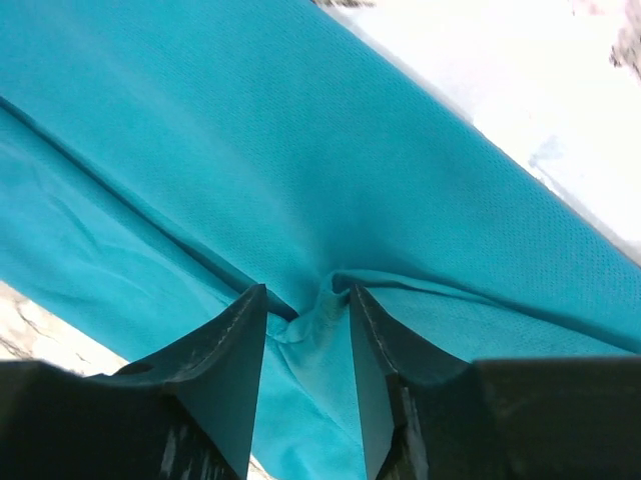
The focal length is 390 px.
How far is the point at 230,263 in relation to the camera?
0.18 m

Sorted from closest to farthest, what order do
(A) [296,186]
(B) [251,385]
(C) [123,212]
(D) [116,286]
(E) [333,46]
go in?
1. (B) [251,385]
2. (E) [333,46]
3. (A) [296,186]
4. (C) [123,212]
5. (D) [116,286]

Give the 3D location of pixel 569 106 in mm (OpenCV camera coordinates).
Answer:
(84, -46, 132)

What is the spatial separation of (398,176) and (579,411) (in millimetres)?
128

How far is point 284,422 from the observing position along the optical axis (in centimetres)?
21.2

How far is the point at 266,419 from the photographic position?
0.706 ft

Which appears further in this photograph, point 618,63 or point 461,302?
point 461,302

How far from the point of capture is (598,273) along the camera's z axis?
149 mm

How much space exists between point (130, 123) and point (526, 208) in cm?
16.5

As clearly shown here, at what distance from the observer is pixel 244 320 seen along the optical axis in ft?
0.35

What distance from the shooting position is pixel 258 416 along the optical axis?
216 millimetres

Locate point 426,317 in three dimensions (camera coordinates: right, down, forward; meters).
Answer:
(0.044, 0.033, 0.170)

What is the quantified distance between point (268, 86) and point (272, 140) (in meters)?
0.02

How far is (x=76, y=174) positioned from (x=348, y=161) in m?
0.13

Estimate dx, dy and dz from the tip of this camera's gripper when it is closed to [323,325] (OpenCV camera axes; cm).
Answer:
(0.6, 1.8, 2.9)

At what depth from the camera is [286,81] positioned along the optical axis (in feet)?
0.48

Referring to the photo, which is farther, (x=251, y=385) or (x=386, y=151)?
(x=386, y=151)

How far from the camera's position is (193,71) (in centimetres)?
15.0

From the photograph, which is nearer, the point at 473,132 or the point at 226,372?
the point at 226,372

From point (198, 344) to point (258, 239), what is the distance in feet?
0.30

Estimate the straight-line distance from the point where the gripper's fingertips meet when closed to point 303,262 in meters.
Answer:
0.03

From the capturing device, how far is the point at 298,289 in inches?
7.08

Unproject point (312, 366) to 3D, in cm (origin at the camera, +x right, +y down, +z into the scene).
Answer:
(-0.5, 5.9, 18.6)

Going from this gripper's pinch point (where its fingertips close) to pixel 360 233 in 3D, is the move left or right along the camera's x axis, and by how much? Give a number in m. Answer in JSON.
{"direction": "right", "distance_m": 0.021}

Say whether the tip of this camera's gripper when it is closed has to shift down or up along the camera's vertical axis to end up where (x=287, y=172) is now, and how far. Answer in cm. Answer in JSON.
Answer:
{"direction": "up", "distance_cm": 4.8}

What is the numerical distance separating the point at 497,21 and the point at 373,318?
0.10m

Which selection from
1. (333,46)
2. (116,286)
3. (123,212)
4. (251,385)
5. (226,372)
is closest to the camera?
(226,372)
